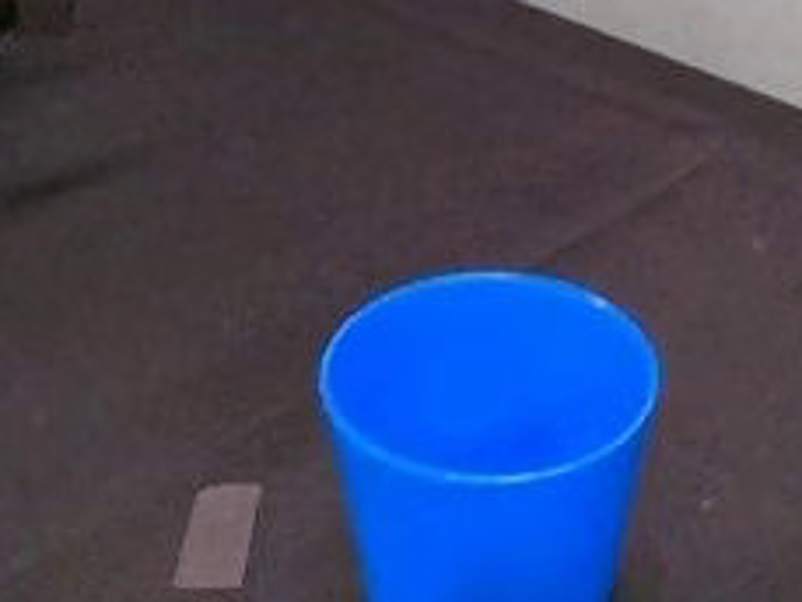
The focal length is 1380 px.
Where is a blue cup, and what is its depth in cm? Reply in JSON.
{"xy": [488, 397], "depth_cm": 30.0}
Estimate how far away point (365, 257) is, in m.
0.444
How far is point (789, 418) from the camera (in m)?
0.372
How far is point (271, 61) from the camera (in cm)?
57.5
